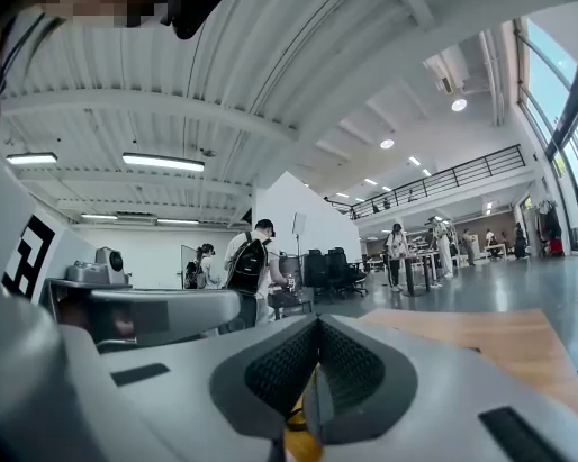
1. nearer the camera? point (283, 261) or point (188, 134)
point (188, 134)
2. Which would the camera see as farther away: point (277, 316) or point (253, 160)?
point (253, 160)
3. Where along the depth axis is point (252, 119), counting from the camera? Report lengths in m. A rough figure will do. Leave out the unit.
1.8
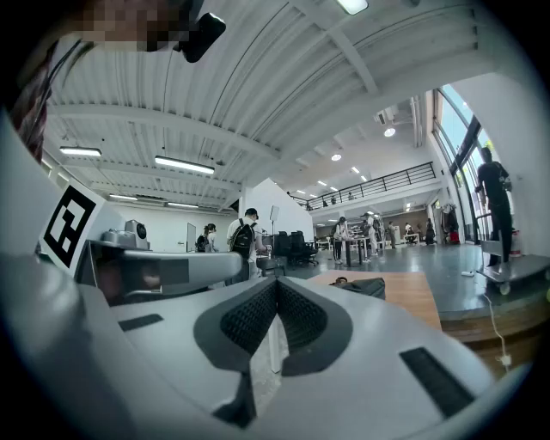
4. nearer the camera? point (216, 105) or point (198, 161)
point (216, 105)
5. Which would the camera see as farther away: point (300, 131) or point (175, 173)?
point (175, 173)
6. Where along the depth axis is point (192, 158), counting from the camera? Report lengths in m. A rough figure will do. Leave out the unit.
2.5
